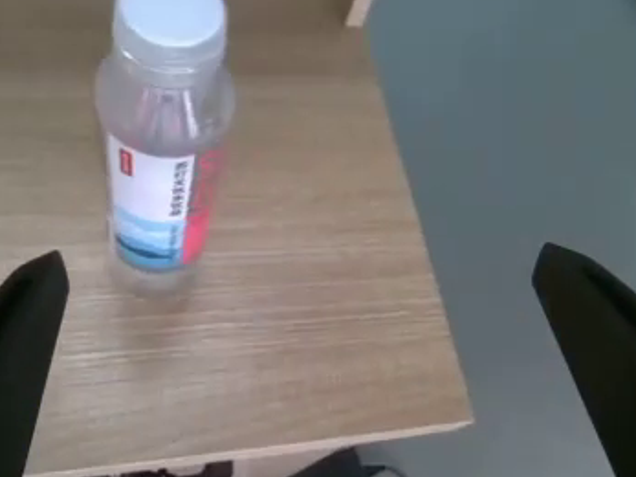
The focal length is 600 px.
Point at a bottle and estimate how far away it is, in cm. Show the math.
Position in the image: (165, 99)
Edge pixels: (105, 132), (226, 132)
Size in pixels = 226 - 105 = 121 px
Actual size ≈ 4.9 cm
Distance from the camera = focal length × actual size / size in pixels = 600 × 4.9 / 121 = 24.3 cm
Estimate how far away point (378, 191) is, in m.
0.445
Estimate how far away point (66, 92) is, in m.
0.427
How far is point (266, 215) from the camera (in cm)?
41.8
